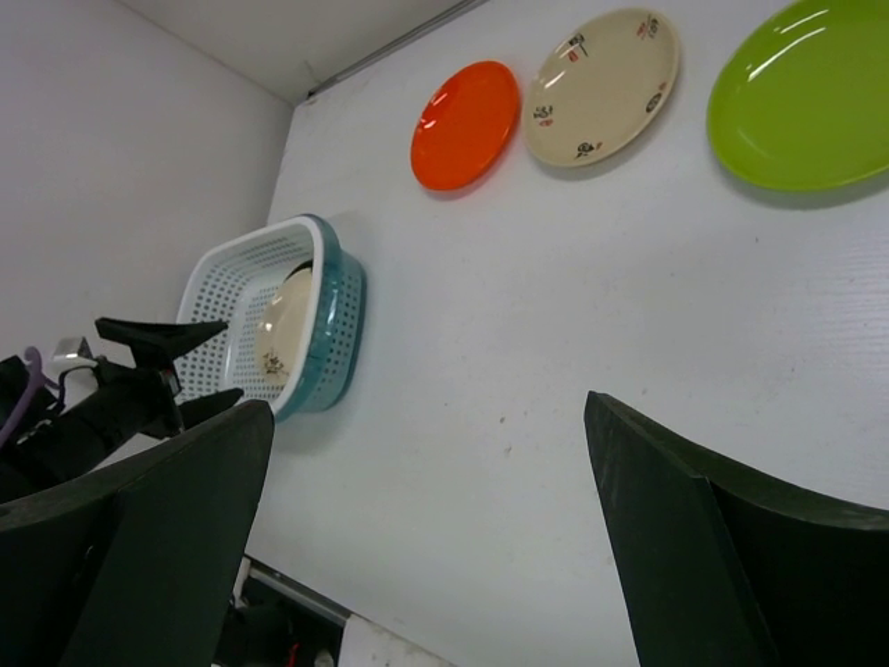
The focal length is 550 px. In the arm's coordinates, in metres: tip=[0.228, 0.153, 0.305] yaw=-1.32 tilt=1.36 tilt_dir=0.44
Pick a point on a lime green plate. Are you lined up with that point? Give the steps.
Lime green plate: at (798, 121)
Going straight down, the gripper lands at: (740, 500)
Error right in the image ≈ 0.093 m
Error up in the image ≈ 0.235 m
Image right, in the arm's axes = (cos(yaw), sin(yaw)) = (cos(-1.32), sin(-1.32)) = (0.248, -0.969)
Image up, in the arm's axes = (-sin(yaw), cos(yaw)) = (0.969, 0.248)
Move = error right * image right + error up * image up = 0.093 * (0.248, -0.969) + 0.235 * (0.969, 0.248) = (0.251, -0.032) m
New position = tip + move = (0.228, 0.153) + (0.251, -0.032) = (0.479, 0.121) m
Distance to move = sqrt(0.251^2 + (-0.032)^2) = 0.253 m
Lined up (within 0.02 m)? 0.253 >= 0.02, so no
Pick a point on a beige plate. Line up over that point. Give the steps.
Beige plate: at (603, 84)
Going straight down, the gripper lands at: (740, 500)
Error right in the image ≈ -0.030 m
Error up in the image ≈ 0.360 m
Image right, in the arm's axes = (cos(yaw), sin(yaw)) = (cos(-1.32), sin(-1.32)) = (0.248, -0.969)
Image up, in the arm's axes = (-sin(yaw), cos(yaw)) = (0.969, 0.248)
Move = error right * image right + error up * image up = -0.030 * (0.248, -0.969) + 0.360 * (0.969, 0.248) = (0.341, 0.118) m
New position = tip + move = (0.228, 0.153) + (0.341, 0.118) = (0.569, 0.271) m
Distance to move = sqrt(0.341^2 + 0.118^2) = 0.361 m
Lined up to begin with (within 0.02 m)? 0.361 >= 0.02, so no
